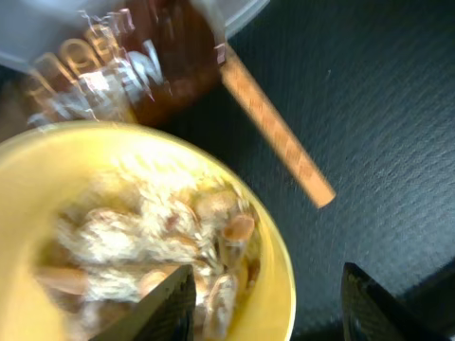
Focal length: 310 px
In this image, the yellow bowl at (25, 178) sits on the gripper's left.
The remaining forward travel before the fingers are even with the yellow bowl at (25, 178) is 2.6 centimeters.
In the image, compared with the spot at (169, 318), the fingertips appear higher.
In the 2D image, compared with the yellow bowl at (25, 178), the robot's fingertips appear lower.
